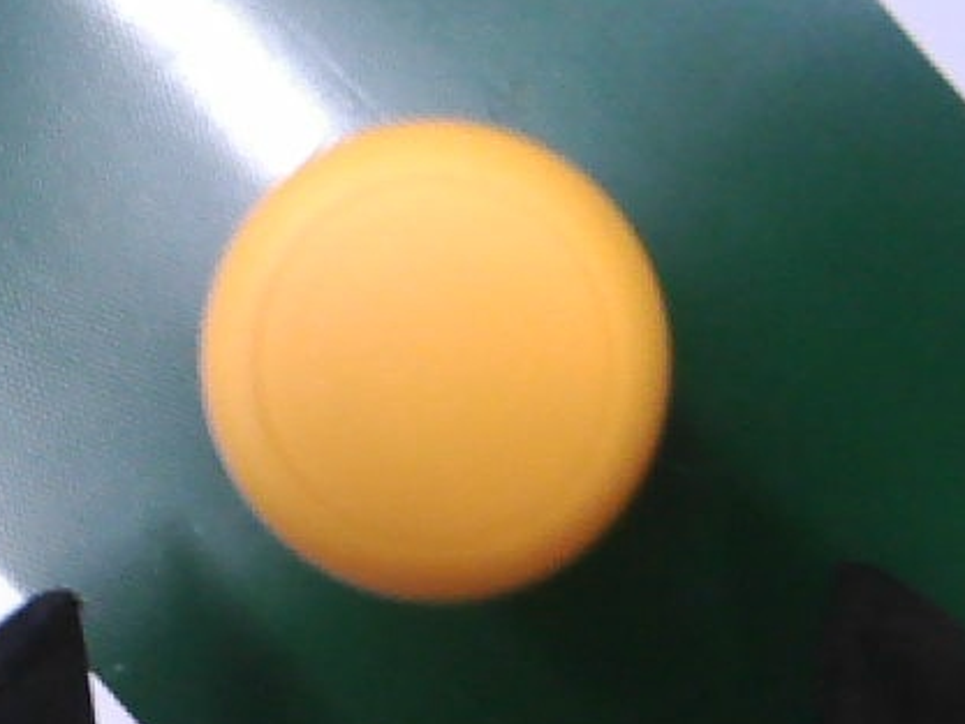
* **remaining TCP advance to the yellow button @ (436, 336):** 0.005 metres
